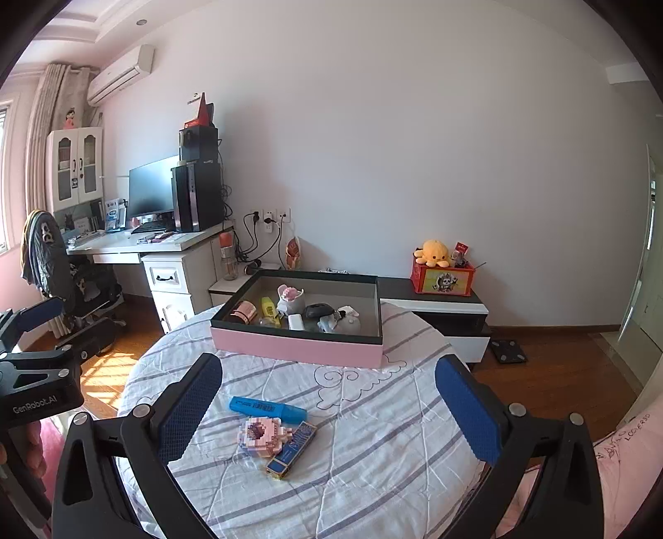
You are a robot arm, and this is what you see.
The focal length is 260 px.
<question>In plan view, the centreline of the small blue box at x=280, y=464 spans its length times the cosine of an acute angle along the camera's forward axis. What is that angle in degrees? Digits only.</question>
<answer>26</answer>
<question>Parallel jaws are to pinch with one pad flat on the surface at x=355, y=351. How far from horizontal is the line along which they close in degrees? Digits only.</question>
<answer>4</answer>
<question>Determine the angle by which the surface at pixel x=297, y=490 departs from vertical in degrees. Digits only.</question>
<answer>90</answer>
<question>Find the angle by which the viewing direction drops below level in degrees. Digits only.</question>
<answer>21</answer>
